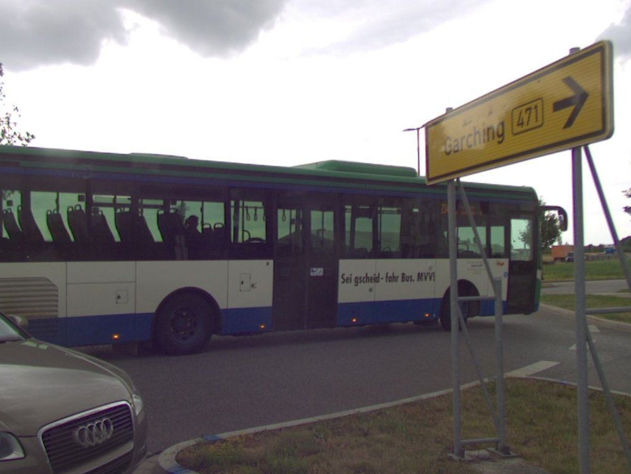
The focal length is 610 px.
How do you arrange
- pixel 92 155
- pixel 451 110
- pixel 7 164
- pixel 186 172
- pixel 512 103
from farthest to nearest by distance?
pixel 186 172
pixel 92 155
pixel 7 164
pixel 451 110
pixel 512 103

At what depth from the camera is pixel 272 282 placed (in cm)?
968

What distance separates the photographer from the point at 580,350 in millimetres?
10173

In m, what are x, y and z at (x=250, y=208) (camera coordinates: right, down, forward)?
(-1.04, -0.44, 9.59)

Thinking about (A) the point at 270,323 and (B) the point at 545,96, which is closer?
(B) the point at 545,96

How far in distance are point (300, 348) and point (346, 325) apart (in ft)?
3.78

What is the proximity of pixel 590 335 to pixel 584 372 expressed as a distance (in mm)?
4291

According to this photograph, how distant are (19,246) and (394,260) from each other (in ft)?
21.2

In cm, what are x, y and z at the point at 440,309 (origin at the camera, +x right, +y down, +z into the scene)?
(233, 136, 1207)

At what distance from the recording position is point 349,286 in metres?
10.8

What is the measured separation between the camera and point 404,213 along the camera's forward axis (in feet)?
14.7

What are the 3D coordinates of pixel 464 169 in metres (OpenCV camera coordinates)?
(0.98, -0.44, 4.32)

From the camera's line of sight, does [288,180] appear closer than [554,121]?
No

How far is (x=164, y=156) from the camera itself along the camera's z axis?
887 centimetres

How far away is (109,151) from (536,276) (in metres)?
9.25

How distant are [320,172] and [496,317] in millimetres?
5103

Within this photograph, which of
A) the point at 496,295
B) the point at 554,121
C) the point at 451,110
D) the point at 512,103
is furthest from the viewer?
the point at 496,295

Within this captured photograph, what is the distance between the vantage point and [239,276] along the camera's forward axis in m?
9.45

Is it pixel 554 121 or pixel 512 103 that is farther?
pixel 512 103

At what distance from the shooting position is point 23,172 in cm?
759

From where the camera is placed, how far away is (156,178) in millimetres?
8715

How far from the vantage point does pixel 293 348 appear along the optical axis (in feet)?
32.8

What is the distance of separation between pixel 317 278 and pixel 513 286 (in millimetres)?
5259
